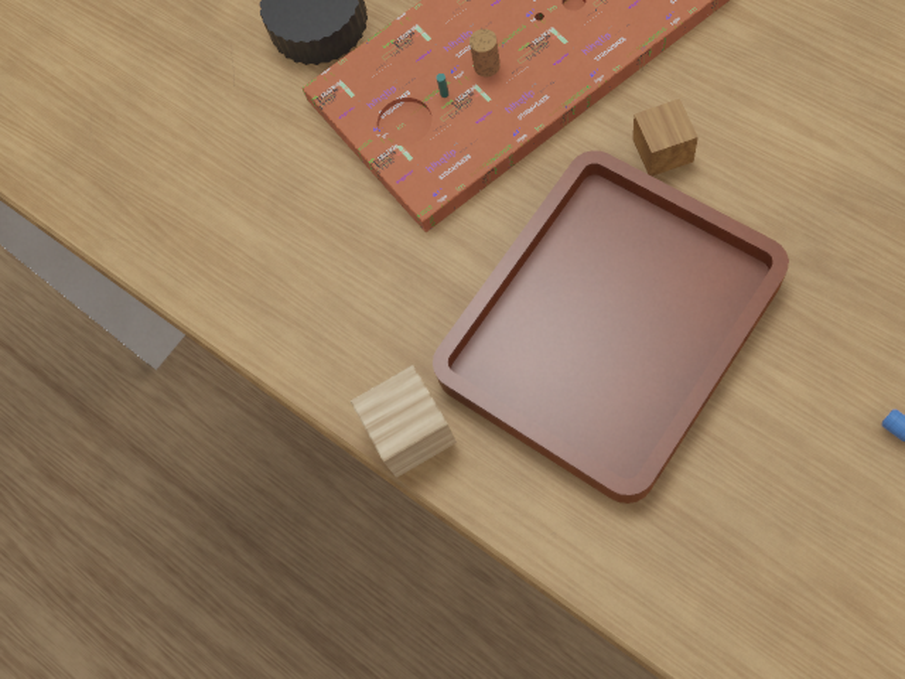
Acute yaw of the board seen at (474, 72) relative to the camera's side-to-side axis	38 deg
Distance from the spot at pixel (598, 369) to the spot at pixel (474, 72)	174 millimetres
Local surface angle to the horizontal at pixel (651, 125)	0 deg
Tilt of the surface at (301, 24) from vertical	90 deg
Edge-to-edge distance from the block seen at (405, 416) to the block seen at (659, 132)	155 millimetres
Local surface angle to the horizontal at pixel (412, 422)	0 deg
